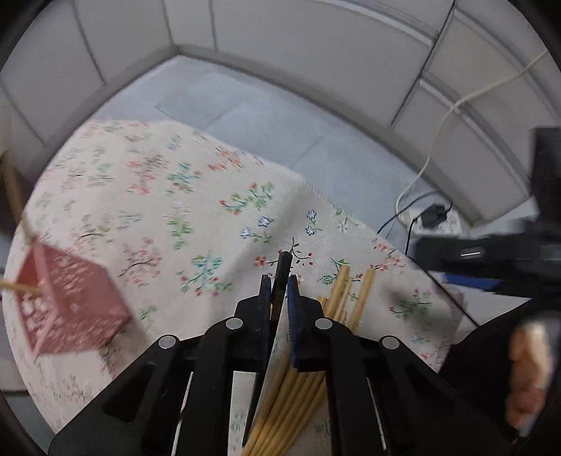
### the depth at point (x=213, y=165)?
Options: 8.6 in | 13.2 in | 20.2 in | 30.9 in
8.6 in

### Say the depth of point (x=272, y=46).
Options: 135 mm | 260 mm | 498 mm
498 mm

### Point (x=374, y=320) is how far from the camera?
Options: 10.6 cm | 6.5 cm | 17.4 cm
17.4 cm

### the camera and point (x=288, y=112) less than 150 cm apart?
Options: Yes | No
Yes

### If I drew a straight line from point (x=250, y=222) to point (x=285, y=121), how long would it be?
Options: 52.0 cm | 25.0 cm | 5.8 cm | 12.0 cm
52.0 cm

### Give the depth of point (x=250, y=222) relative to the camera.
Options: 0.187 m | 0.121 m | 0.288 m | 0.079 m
0.187 m

